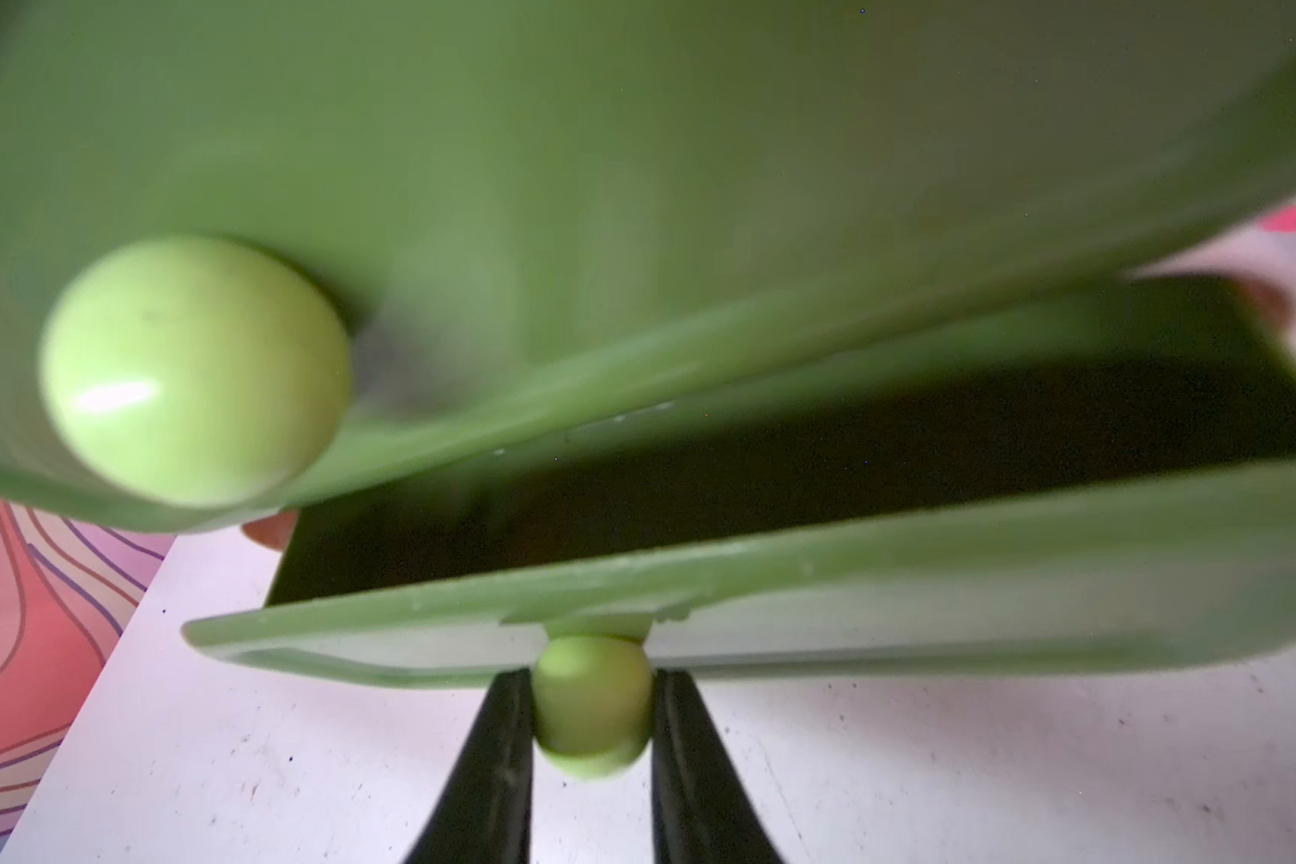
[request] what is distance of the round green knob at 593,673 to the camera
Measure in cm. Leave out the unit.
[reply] 8.6
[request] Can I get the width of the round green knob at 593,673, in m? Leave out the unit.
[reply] 0.020
